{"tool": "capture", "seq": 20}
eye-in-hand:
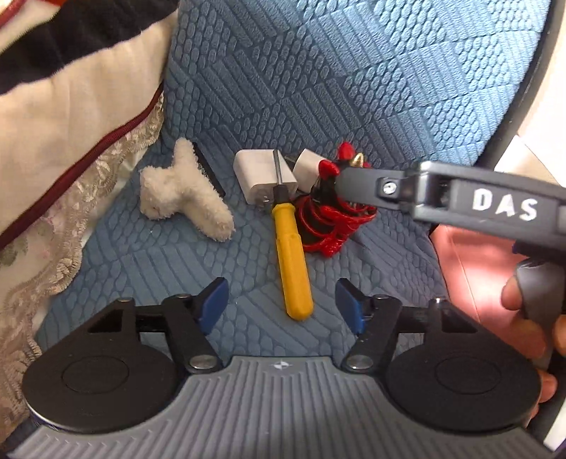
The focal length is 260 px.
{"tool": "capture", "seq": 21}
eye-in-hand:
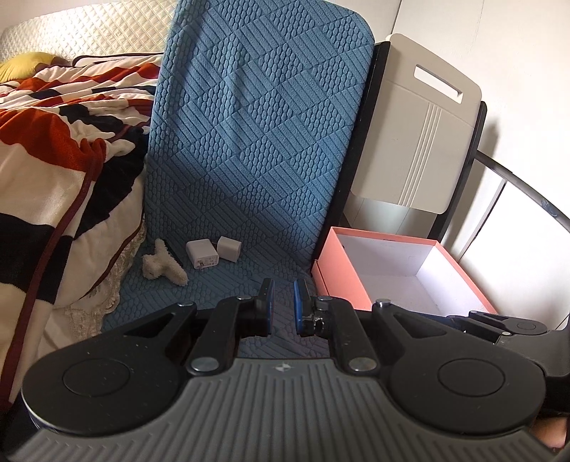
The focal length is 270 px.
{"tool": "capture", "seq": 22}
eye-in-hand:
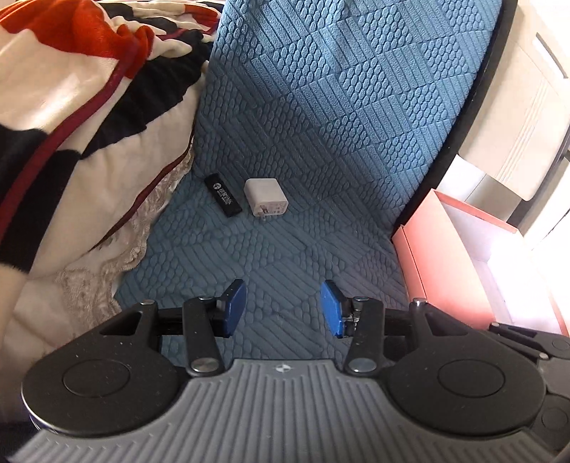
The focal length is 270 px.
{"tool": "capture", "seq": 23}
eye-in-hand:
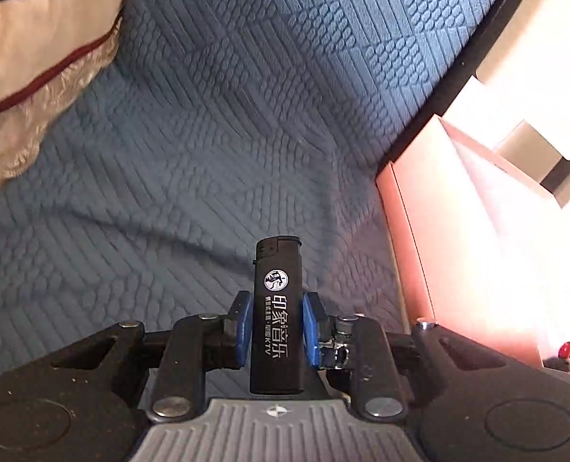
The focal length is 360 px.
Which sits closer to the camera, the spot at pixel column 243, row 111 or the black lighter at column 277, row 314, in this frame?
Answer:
The black lighter at column 277, row 314.
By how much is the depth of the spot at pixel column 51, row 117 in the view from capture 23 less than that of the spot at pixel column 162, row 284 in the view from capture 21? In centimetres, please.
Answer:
17.2 centimetres.
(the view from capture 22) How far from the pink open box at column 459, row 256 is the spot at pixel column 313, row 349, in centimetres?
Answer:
21.6 centimetres.
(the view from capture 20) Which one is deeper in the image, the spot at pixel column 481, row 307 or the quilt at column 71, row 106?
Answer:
The spot at pixel column 481, row 307.
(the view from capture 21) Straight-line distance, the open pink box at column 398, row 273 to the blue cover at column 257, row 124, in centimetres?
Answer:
49.0 centimetres.
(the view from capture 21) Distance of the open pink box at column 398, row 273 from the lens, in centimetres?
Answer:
63.4 centimetres.
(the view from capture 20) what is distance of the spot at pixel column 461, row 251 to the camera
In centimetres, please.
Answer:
26.6 centimetres.
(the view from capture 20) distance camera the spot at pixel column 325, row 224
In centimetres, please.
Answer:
23.2 centimetres.
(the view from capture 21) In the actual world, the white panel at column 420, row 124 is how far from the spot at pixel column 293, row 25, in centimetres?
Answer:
32.3 centimetres.
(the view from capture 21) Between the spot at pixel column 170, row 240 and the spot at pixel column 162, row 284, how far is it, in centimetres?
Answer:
12.0 centimetres.
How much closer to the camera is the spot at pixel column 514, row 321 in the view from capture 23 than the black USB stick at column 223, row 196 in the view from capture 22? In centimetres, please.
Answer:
16.3 centimetres.
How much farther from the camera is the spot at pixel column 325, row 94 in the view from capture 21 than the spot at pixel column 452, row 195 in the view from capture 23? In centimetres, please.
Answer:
10.6 centimetres.
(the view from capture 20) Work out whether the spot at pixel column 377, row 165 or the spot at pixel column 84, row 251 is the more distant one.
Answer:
The spot at pixel column 377, row 165.
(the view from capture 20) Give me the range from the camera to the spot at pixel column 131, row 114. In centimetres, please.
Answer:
18.8 centimetres.
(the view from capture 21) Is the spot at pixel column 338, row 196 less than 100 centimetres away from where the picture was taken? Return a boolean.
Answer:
True
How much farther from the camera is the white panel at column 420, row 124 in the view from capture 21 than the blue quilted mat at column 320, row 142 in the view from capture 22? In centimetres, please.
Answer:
10.3 centimetres.
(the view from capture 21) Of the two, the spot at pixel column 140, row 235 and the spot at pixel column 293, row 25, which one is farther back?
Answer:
The spot at pixel column 140, row 235.
